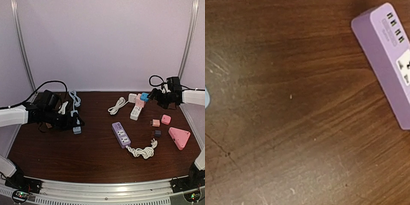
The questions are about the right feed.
Is the spot at column 399, row 129 or the purple power strip at column 399, row 64 the nearer one?
Options: the purple power strip at column 399, row 64 | the spot at column 399, row 129
Answer:
the purple power strip at column 399, row 64
How far away from the viewer does the spot at column 368, row 152 sit?
Options: 28 cm | 19 cm
Answer:
28 cm
The spot at column 358, row 93 is further than the spot at column 209, row 162 by how much?
Options: 17 cm | 9 cm | 4 cm | 2 cm
Answer:
9 cm
Guess how far the spot at column 405, row 67 is from the lens.
Options: 10 cm | 17 cm | 28 cm
Answer:
28 cm
Length of the straight line joining the spot at column 241, row 17 and the purple power strip at column 399, row 64?
Options: 12 cm | 25 cm | 18 cm
Answer:
18 cm
Along the viewing direction, how far away is the spot at column 255, row 92?
Options: 21 cm | 11 cm | 5 cm
Answer:
21 cm
